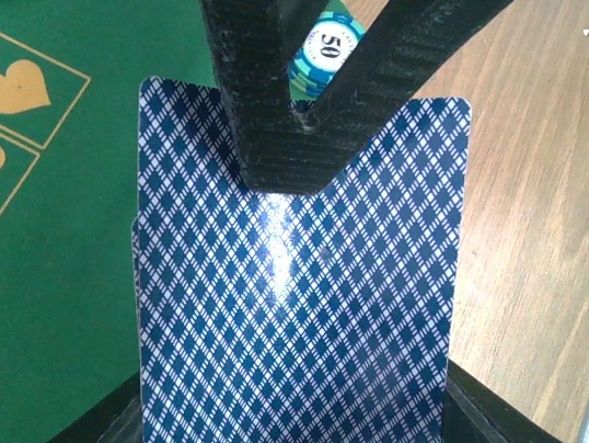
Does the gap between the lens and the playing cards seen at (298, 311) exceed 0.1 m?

No.

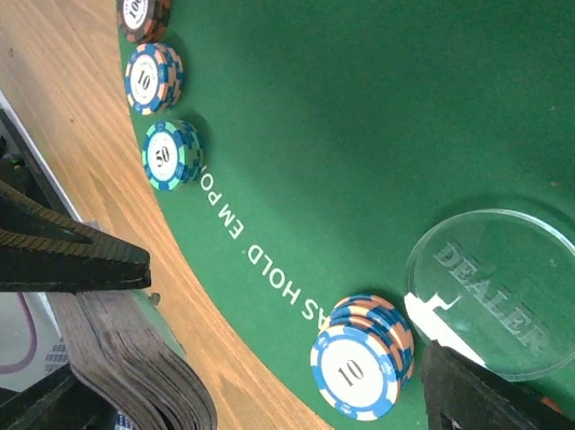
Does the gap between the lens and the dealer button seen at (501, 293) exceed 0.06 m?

Yes.

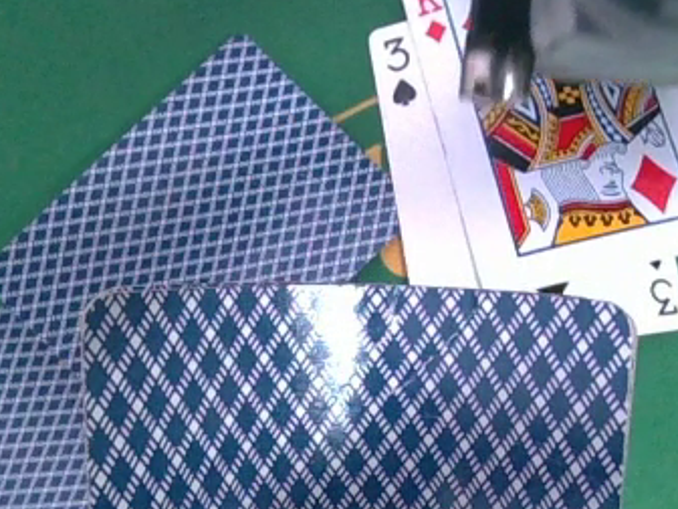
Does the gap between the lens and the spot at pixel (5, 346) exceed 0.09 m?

Yes.

